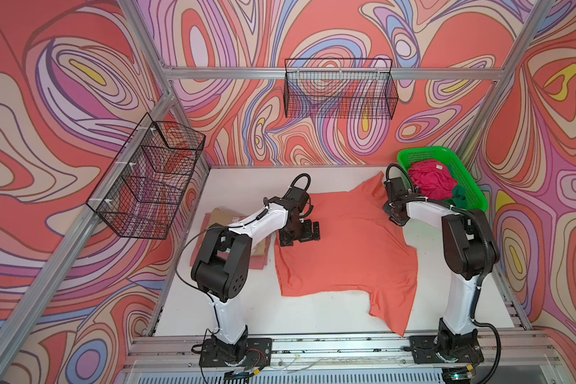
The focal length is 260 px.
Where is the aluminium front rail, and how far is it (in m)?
(500, 349), 0.706 m
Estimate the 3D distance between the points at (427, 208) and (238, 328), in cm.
55.8
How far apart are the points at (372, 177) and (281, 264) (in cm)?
57.8
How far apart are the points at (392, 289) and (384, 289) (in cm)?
2.8
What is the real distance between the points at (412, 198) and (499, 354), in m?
0.479
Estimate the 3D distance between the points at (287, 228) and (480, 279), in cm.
50.4
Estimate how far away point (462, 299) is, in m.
0.592
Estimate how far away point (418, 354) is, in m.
0.739
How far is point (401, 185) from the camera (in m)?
0.842
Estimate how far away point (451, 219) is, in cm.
56.0
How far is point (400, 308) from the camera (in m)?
0.826
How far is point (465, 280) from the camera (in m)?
0.562
